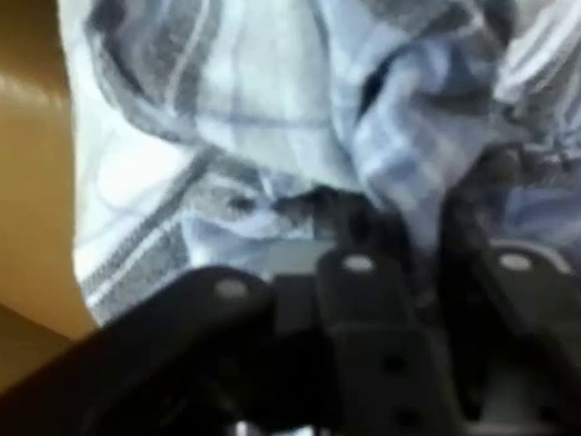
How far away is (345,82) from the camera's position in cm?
13.7

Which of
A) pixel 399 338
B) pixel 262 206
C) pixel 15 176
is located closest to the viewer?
pixel 399 338

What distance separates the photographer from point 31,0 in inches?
32.37

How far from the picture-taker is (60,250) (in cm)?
100.5

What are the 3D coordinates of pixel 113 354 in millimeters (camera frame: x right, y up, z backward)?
(-21, -16, -107)

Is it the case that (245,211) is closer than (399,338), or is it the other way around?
(399,338)

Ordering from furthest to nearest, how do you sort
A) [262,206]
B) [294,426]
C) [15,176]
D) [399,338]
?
[15,176], [262,206], [294,426], [399,338]

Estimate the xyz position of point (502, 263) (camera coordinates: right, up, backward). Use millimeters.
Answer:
(30, -6, -134)

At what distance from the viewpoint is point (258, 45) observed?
0.451 ft

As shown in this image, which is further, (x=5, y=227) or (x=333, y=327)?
(x=5, y=227)

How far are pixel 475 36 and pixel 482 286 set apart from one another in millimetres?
36

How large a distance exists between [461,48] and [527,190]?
0.101 feet

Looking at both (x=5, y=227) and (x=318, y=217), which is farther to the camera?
(x=5, y=227)

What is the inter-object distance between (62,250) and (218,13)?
0.902m

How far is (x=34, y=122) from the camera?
83.0 centimetres

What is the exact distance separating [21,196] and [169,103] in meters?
0.841

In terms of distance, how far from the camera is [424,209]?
0.140 metres

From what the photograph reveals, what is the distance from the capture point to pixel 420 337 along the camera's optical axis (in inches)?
4.20

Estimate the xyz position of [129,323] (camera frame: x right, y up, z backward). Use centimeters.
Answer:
(-2.0, -1.3, -11.3)

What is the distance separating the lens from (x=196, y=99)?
14.0cm

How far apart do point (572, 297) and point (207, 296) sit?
1.90 inches

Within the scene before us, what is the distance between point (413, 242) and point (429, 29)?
0.107ft

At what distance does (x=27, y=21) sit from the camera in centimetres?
81.0
